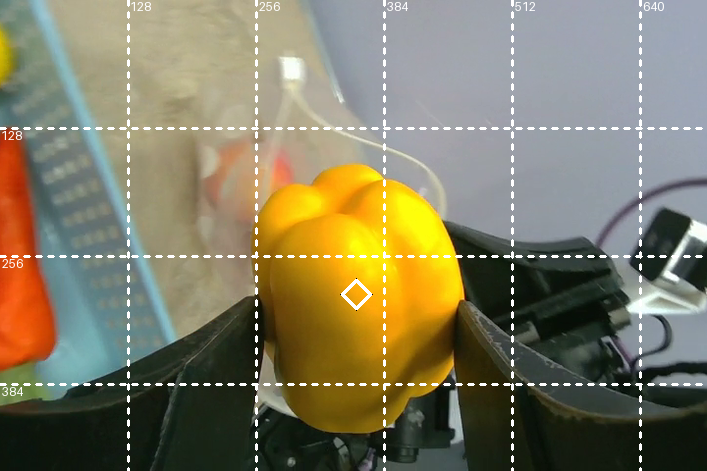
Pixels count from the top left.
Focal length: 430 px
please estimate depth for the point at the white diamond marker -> approx. 11.3 cm
